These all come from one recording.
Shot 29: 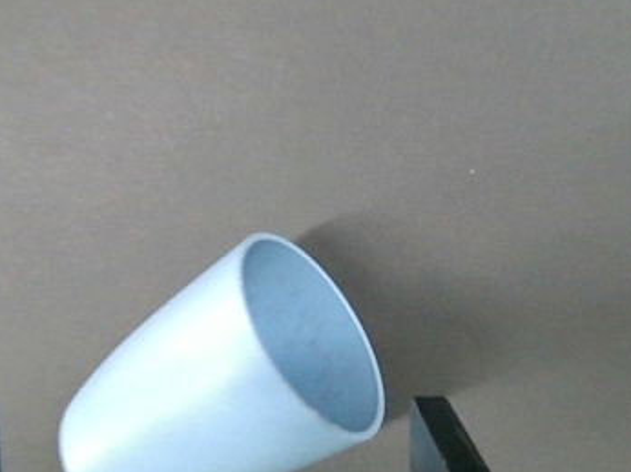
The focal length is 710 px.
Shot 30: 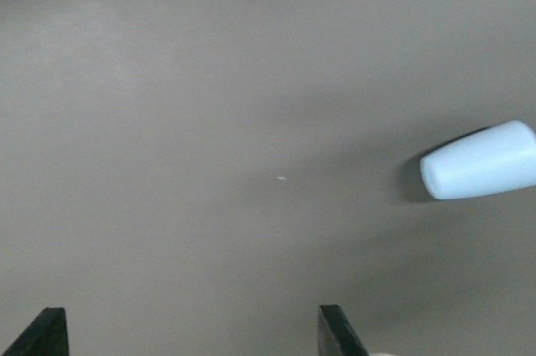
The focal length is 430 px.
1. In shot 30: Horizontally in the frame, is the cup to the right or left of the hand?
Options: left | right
right
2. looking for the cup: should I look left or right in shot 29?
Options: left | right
left
